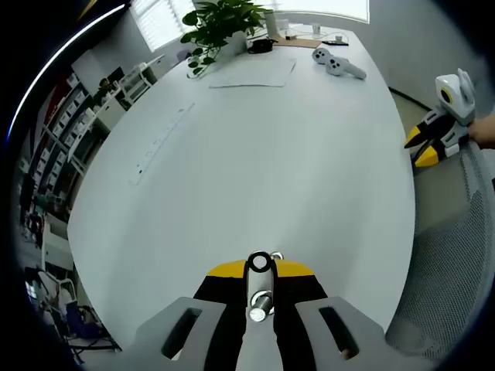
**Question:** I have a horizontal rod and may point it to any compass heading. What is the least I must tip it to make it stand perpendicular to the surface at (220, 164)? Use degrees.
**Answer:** 90°.

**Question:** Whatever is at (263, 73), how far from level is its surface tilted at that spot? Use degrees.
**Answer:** 0°.

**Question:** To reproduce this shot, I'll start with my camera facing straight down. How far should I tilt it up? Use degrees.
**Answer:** 30°.

